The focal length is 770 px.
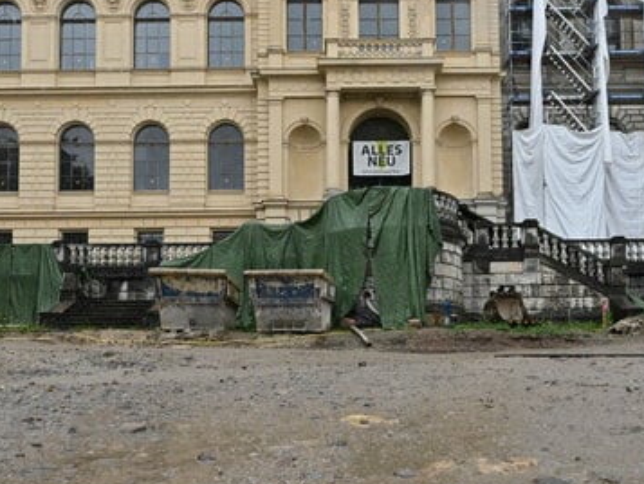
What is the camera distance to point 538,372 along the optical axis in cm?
590

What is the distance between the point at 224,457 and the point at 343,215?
12.3 m

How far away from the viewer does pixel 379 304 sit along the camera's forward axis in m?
14.5

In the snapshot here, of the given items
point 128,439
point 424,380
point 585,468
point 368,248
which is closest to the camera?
point 585,468

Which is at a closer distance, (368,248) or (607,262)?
(368,248)

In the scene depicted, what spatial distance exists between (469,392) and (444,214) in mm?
12063

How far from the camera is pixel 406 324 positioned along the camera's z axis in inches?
562

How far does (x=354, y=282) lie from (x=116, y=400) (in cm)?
1029

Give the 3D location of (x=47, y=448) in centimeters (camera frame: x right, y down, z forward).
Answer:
(-114, 87, 315)

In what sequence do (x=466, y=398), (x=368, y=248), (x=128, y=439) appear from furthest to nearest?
(x=368, y=248), (x=466, y=398), (x=128, y=439)

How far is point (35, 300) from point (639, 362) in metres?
13.7

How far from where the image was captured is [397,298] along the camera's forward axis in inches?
570

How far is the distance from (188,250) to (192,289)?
747cm

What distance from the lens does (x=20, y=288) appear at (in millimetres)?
17091

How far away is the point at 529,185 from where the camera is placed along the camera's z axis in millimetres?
24188

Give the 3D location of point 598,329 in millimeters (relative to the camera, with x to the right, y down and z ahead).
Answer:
(4848, 1549, 13106)

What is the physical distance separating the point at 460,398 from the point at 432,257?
10.8 m

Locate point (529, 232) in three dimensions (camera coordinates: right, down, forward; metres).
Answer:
(4.69, -0.17, 17.22)

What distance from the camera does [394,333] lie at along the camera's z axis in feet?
41.0

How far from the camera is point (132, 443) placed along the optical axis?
10.6 feet

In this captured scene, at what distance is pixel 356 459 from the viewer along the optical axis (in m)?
2.83

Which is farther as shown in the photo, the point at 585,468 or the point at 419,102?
the point at 419,102

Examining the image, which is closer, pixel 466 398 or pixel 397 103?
pixel 466 398
